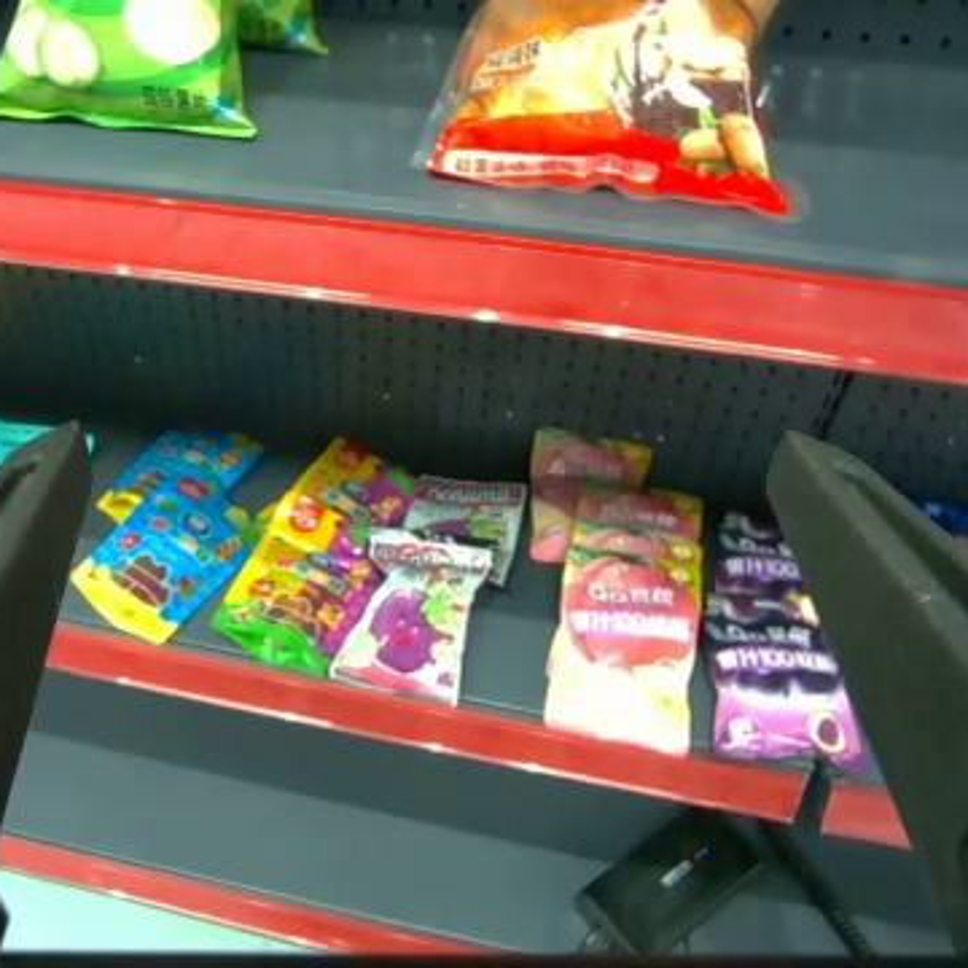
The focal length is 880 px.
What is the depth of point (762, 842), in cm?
100.5
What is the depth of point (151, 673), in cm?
74.7
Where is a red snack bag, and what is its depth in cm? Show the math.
Pixel: (600, 84)
Edge pixels: (439, 107), (751, 107)
Apparent span = 751 - 439 = 312 px
True span ~ 15.4 cm
Depth = focal length * true span / apparent span = 880 * 15.4 / 312 = 43.4 cm
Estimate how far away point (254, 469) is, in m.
0.892
